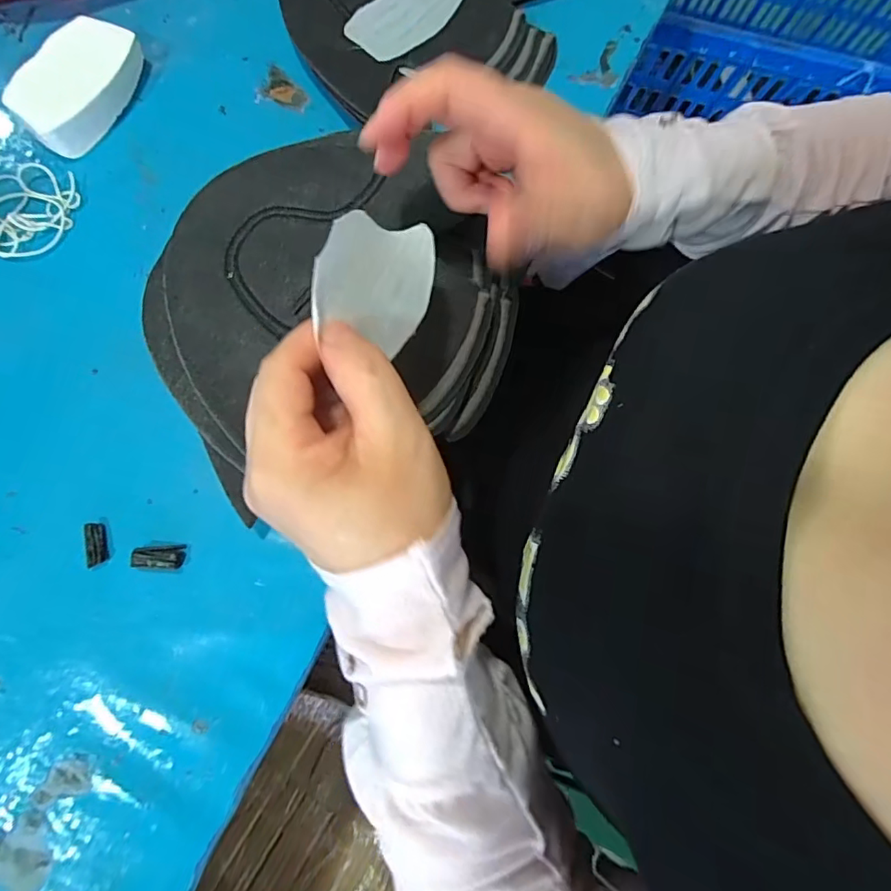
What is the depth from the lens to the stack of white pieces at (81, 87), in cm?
37.3
